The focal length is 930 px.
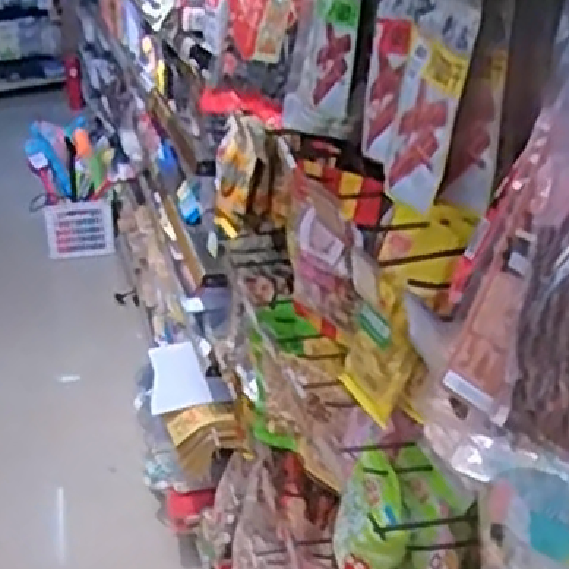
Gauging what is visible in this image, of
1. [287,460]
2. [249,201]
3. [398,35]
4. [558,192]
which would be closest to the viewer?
[558,192]

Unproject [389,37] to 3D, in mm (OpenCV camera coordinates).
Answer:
(93, -223, 927)

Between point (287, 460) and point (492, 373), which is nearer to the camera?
point (492, 373)

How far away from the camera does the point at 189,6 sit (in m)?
1.965

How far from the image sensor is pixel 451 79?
0.756 meters

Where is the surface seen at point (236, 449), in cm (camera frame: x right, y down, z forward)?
(-11.5, 39.7, 220.2)

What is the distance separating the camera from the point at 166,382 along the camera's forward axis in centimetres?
259.3

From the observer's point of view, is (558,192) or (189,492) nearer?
(558,192)

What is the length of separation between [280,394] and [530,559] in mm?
903

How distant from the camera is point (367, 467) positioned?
1099 mm

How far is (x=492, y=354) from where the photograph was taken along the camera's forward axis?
0.589 meters

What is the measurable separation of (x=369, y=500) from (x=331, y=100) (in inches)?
18.23

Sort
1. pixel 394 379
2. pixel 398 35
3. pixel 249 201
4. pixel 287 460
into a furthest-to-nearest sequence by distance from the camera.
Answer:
pixel 287 460 > pixel 249 201 > pixel 394 379 > pixel 398 35

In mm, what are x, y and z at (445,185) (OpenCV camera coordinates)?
(124, -75, 779)

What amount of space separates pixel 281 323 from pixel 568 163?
98.0cm

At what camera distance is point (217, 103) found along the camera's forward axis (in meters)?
1.508

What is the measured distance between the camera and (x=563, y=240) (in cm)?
55.3

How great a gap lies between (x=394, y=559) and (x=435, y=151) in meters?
0.503

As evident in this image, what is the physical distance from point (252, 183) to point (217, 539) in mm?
949

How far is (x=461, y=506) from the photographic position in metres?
0.995

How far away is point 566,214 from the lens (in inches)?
21.85

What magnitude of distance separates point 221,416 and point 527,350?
1721 millimetres

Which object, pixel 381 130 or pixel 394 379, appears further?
pixel 394 379
